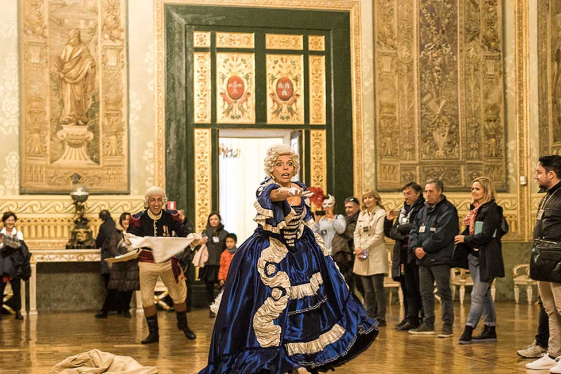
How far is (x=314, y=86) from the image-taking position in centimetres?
1370

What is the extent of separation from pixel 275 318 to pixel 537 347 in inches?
99.9

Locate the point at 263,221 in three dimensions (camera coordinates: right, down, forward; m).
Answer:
(-0.11, 0.23, 5.84)

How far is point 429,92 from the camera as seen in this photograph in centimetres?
1388

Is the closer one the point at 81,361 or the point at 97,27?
the point at 81,361

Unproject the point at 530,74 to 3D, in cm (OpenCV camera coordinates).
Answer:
(400, -179, 1397)

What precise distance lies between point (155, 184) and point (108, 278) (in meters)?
1.71

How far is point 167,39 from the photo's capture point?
1317cm

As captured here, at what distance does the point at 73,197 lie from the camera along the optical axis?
40.7 feet

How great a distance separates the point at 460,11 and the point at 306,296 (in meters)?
9.42

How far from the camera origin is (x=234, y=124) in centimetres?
1339

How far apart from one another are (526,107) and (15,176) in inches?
315

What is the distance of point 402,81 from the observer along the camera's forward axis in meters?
13.9

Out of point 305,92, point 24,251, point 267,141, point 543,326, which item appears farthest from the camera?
point 267,141

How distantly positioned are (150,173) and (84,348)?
5347 millimetres

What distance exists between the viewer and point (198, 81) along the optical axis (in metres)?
13.3

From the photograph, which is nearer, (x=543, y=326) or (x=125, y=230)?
(x=543, y=326)

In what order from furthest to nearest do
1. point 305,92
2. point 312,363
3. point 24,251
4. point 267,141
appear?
1. point 267,141
2. point 305,92
3. point 24,251
4. point 312,363

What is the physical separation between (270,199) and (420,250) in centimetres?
311

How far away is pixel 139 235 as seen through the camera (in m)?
8.35

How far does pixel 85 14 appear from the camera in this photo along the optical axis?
12.9 meters

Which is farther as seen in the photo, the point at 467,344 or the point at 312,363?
the point at 467,344

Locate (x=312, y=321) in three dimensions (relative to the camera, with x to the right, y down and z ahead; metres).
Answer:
(0.22, 0.90, 5.80)
